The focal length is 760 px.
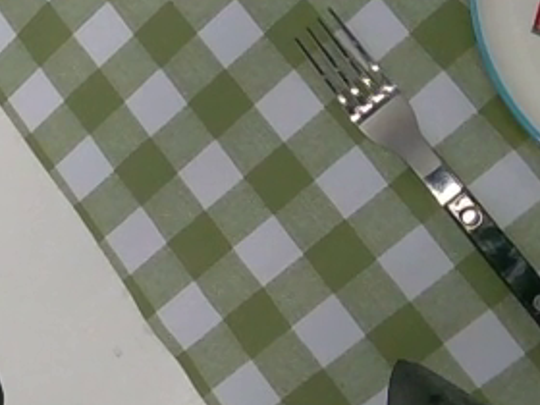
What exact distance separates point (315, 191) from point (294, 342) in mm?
71

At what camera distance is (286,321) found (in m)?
0.354

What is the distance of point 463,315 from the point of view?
33.6 cm

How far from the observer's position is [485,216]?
33.1 cm

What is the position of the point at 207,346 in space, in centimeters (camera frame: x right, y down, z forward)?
(-3.1, 7.0, 36.1)

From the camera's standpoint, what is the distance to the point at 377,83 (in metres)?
0.357

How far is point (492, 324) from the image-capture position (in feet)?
1.092

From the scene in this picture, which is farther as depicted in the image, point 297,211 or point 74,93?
point 74,93

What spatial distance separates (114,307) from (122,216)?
0.046 metres

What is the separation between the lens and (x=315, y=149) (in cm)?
36.2

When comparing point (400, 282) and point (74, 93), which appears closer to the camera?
point (400, 282)

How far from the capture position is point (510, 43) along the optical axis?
336mm

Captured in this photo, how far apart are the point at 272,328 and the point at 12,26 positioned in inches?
8.52

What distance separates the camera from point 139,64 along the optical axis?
0.389m

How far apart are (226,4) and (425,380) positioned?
28.9 centimetres

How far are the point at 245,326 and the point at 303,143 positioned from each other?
0.091m

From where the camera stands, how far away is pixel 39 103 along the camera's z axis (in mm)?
400

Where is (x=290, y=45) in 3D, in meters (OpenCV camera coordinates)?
(0.009, -0.074, 0.372)

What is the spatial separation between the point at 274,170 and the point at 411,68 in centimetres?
7.7

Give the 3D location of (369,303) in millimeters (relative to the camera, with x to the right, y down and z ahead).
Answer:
(45, 47, 346)
